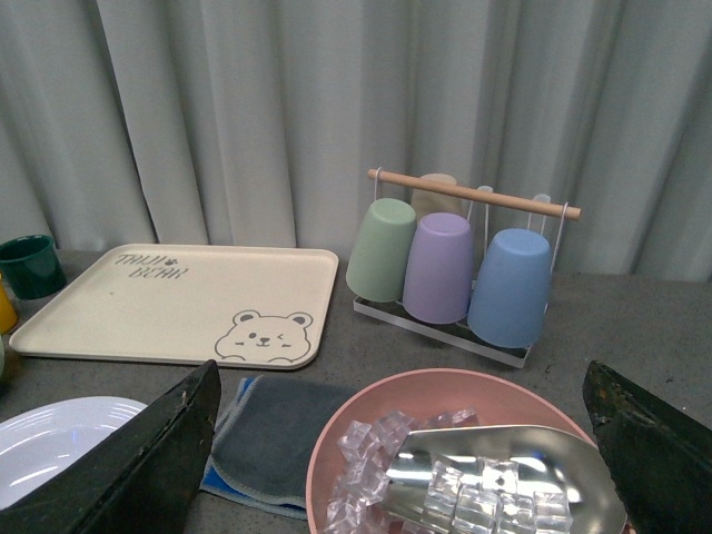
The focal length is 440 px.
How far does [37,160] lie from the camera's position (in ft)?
2.281

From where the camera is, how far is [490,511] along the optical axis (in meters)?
0.272

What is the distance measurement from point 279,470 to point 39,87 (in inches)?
23.81

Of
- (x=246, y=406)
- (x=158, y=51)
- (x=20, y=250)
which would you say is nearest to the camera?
(x=246, y=406)

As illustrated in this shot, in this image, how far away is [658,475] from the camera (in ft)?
0.258

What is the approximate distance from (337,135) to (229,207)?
20.5 cm

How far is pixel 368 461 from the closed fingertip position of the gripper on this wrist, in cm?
24.2

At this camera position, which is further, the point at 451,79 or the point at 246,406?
the point at 451,79

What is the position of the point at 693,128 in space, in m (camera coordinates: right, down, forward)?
(0.455, -0.194, 0.592)

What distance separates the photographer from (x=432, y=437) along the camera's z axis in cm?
31.5

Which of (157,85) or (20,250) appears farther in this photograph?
(20,250)

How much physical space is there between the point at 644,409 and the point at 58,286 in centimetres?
76.3

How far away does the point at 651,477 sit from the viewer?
8.0 cm

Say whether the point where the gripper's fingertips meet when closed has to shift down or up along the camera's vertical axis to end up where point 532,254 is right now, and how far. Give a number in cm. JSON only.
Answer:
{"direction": "up", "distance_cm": 3.9}

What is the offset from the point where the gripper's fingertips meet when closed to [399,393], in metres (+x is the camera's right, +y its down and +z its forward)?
(0.027, 0.076, 0.259)

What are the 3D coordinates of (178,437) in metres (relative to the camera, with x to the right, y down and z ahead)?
(-0.032, 0.030, 0.080)

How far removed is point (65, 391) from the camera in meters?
0.485

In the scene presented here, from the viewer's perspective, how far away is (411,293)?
1.623ft

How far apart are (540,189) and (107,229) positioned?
0.693 meters

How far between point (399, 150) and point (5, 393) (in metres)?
0.564

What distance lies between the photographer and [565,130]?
584mm

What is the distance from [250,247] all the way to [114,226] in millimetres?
232

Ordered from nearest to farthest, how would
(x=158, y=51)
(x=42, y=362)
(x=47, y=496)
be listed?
(x=47, y=496) → (x=42, y=362) → (x=158, y=51)

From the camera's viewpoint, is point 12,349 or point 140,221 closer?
point 12,349

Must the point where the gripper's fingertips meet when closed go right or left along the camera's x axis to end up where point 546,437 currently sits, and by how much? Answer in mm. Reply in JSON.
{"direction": "right", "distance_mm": 119}

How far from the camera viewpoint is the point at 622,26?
0.556 metres

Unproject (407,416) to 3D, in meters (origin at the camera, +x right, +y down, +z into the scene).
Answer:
(0.041, 0.115, 0.354)
